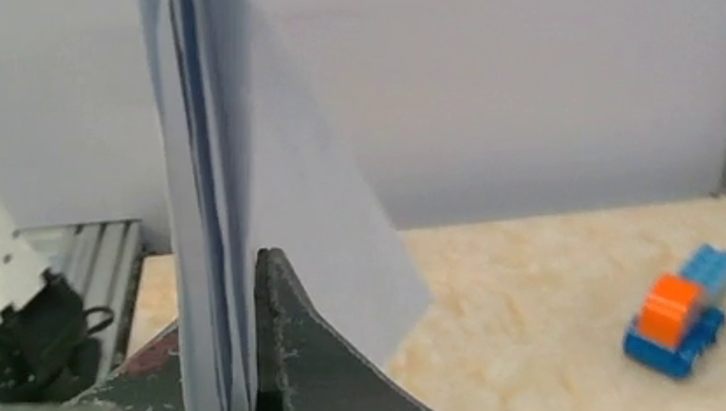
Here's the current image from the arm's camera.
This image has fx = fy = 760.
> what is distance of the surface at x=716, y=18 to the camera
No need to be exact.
86 cm
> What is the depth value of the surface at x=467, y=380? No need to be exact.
69 cm
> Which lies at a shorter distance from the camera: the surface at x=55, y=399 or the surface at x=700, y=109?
The surface at x=55, y=399
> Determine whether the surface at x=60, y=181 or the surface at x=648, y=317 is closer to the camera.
The surface at x=648, y=317
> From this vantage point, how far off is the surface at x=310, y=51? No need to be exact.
82 cm
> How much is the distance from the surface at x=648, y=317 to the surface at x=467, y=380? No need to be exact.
16 cm
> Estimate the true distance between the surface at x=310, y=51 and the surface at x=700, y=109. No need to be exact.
46 cm
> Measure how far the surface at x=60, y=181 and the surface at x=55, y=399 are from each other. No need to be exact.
34 cm
